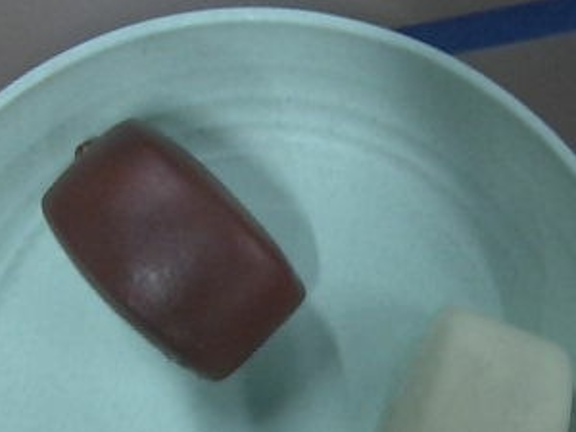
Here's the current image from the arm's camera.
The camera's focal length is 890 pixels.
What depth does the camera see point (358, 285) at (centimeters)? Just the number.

22.9

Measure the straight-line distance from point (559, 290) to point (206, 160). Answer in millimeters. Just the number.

96

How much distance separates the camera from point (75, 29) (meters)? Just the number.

0.245

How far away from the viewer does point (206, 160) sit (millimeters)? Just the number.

235

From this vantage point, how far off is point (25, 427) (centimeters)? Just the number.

22.8

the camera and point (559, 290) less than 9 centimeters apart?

no

